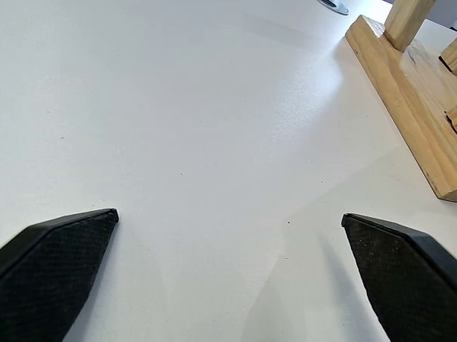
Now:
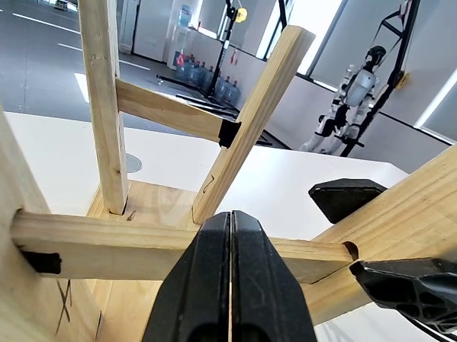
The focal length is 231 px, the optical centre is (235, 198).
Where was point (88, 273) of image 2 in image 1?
moved
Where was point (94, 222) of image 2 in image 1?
moved
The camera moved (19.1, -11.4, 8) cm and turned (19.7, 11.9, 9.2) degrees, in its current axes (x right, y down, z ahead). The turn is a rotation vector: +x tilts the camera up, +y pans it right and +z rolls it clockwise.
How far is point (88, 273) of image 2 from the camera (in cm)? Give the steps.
Match in image 1: it moved, so can't triangulate
Depth: about 9.4 cm
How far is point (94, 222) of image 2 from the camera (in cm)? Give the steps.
Match in image 1: it moved, so can't triangulate
Depth: about 8.7 cm
